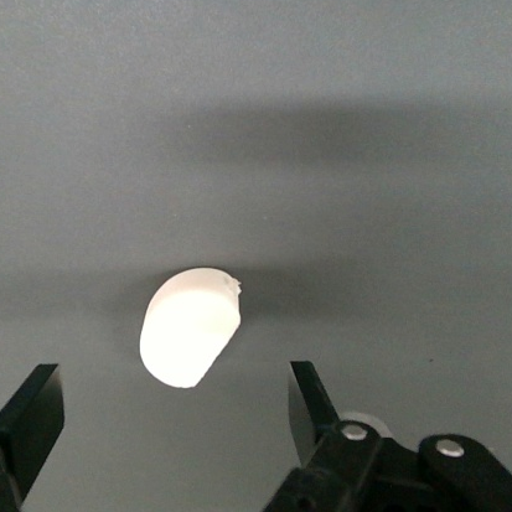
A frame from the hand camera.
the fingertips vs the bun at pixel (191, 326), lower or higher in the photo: lower
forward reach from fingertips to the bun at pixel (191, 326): 8.4 centimeters
